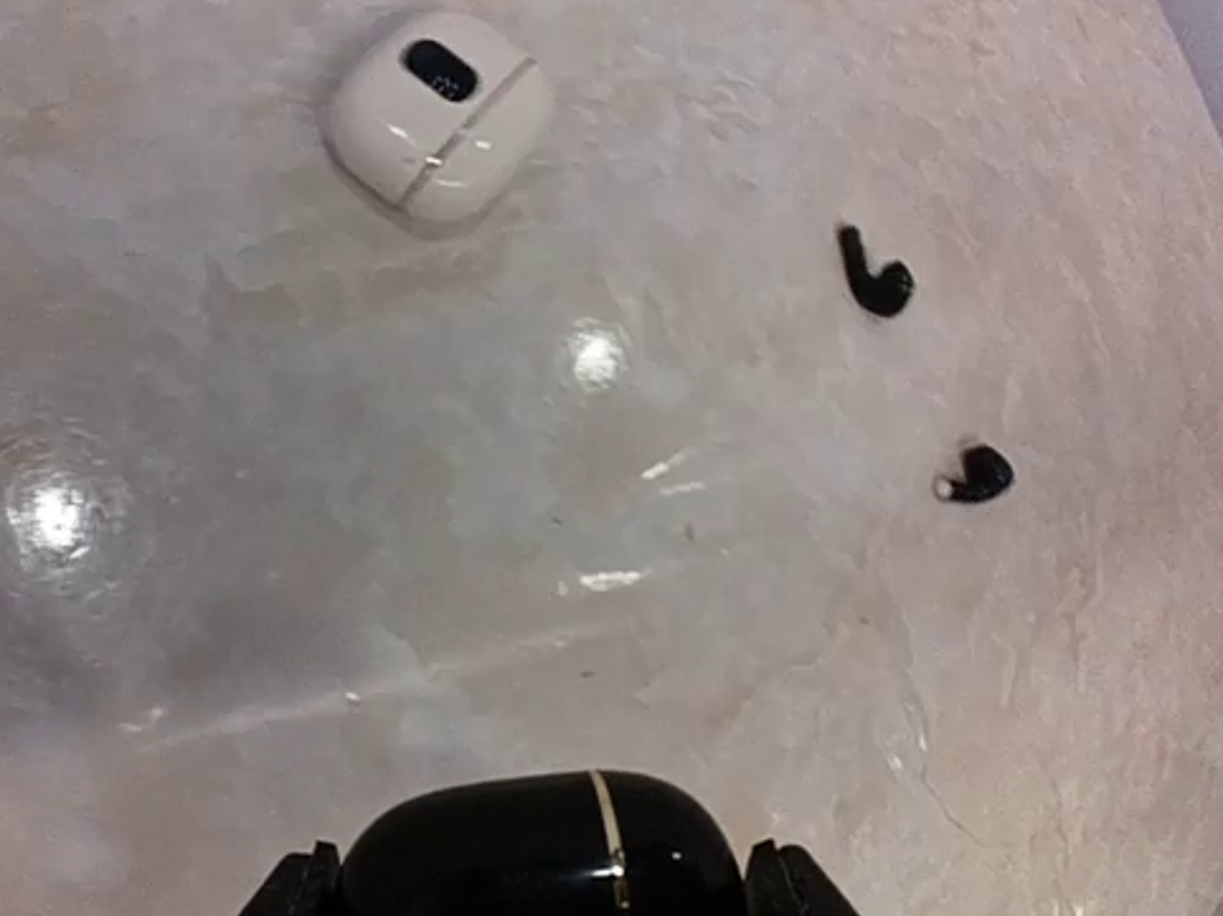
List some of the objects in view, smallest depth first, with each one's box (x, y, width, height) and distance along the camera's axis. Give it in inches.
white earbud case: [325, 10, 228, 213], 7.4 in
black wireless earbud: [837, 223, 79, 94], 10.2 in
black wireless earbud: [934, 444, 81, 61], 10.6 in

